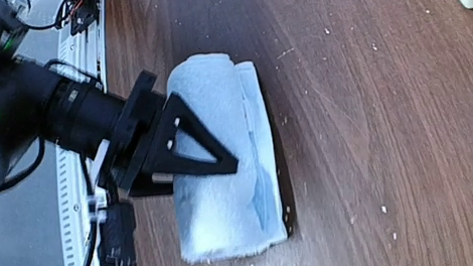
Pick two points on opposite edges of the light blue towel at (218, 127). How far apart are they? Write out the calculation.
True size ≈ 17.2 cm
Endpoints: (208, 54), (236, 256)
Size in pixels = √((236 - 208)² + (256 - 54)²) = 204 px
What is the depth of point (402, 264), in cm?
21.1
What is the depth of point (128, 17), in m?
0.461
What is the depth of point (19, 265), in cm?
50.2
